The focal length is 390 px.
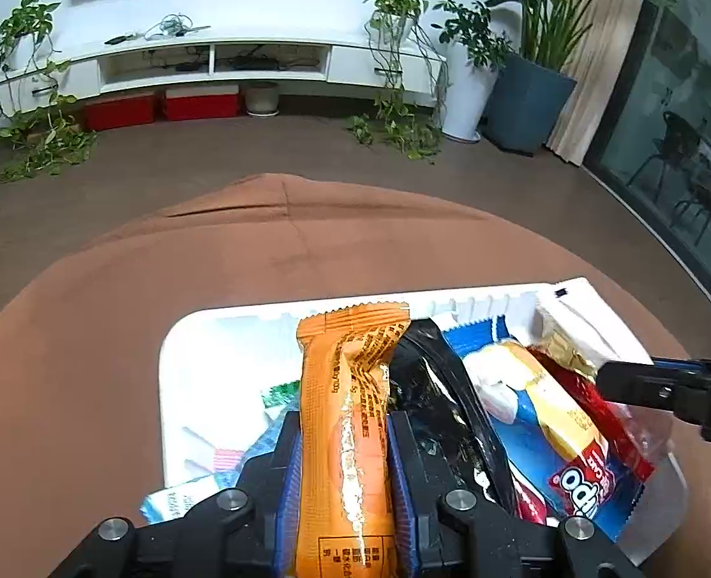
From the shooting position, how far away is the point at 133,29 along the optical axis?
54.66 inches

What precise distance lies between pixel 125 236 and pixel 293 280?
0.150 meters

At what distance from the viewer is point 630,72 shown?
6.718 feet

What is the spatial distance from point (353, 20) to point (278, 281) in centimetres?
201.3

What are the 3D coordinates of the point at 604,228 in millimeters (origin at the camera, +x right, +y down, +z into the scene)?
(1344, -361, 1820)

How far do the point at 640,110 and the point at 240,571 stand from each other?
10.701ft

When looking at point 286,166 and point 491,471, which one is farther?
point 286,166

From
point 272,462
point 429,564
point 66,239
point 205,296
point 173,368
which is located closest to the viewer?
point 429,564

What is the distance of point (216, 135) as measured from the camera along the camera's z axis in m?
1.638

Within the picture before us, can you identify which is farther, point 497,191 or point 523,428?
point 497,191

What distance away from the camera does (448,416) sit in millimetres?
143

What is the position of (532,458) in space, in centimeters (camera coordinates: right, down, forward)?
(7.8, 7.2, 14.7)

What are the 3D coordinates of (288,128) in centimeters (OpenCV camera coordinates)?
(-31.8, -78.7, 178.7)

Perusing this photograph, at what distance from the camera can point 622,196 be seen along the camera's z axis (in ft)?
7.587

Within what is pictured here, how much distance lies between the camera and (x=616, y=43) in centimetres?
185.7

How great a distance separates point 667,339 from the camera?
33.4 cm

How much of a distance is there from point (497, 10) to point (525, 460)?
8.452 ft

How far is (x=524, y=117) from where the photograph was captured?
2004 millimetres

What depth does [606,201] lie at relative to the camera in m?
2.149

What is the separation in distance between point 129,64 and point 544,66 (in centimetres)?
224.6

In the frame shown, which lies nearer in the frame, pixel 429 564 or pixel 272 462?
pixel 429 564

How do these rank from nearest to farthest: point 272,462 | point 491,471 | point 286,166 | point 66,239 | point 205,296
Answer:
point 272,462 → point 491,471 → point 205,296 → point 66,239 → point 286,166

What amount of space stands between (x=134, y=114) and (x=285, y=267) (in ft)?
6.179
